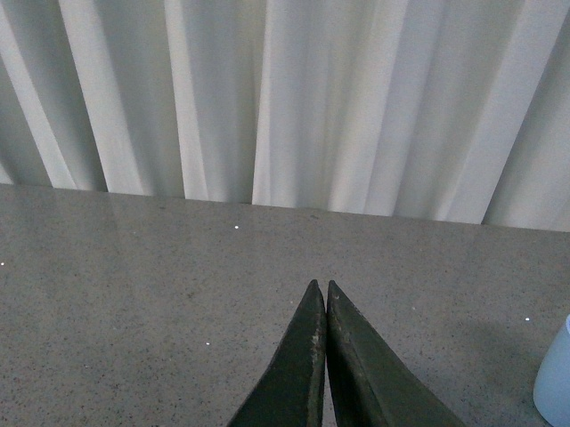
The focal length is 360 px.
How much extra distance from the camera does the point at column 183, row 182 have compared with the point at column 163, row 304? Approximately 226 millimeters
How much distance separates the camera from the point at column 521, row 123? Approximately 535 millimeters
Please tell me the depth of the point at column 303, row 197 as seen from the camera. Approximately 663 millimeters
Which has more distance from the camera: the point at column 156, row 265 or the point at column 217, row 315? The point at column 156, row 265
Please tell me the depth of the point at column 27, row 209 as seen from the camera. Approximately 655 millimeters
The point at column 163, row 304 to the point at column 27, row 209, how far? Approximately 404 millimeters
